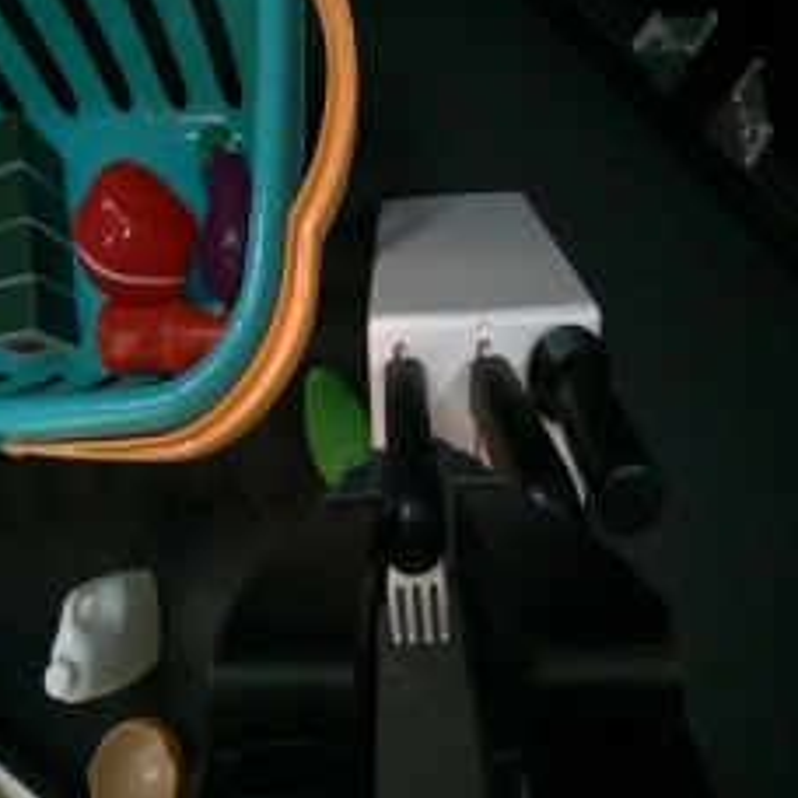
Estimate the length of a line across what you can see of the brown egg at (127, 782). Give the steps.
Actual size ≈ 4.4 cm
Edge pixels: (89, 782), (180, 782)
Size in the image = 180 - 89 = 91 px
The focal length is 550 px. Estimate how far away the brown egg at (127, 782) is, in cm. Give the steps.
Depth = focal length · actual size / size in the image = 550 · 4.4 / 91 = 26.6 cm
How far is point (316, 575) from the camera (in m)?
0.09
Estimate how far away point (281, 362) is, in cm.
17.3
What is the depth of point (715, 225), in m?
0.29
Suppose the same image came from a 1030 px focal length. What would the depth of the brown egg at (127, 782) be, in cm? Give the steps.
Depth = focal length · actual size / size in the image = 1030 · 4.4 / 91 = 49.8 cm
